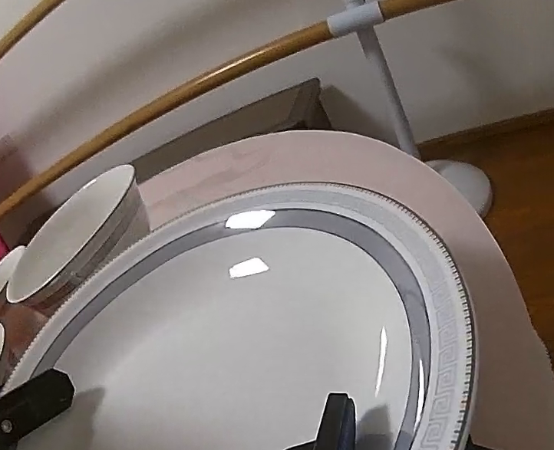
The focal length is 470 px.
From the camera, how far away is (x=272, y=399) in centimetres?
14.5

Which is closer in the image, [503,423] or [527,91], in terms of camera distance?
[503,423]

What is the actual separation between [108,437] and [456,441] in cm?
14.7

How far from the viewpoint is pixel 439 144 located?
1.54 m

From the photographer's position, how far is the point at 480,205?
1219 millimetres

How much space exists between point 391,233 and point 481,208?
118.5 cm

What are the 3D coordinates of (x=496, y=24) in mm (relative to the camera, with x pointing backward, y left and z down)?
(-1267, -640, -652)

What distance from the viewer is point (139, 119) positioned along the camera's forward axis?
50.92 inches

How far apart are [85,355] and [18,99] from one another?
1888 millimetres

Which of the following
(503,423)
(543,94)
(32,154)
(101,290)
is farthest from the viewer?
(32,154)

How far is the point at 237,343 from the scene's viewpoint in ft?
0.56

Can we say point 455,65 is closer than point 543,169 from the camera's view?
No

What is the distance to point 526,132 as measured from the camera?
1.42 meters

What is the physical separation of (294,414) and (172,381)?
6.2 centimetres

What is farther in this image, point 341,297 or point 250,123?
point 250,123

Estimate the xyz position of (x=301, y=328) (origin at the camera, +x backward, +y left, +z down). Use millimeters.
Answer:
(-155, -8, 34)

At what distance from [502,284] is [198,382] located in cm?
12.6

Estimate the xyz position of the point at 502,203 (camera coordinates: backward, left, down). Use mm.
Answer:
(-1220, -627, -72)

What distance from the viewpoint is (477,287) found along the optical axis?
178 millimetres

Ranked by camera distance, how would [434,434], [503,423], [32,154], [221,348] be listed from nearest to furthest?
[434,434] < [503,423] < [221,348] < [32,154]

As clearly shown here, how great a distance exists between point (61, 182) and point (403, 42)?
145.6 cm

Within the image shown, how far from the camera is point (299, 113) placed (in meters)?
1.26

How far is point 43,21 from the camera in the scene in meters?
1.49
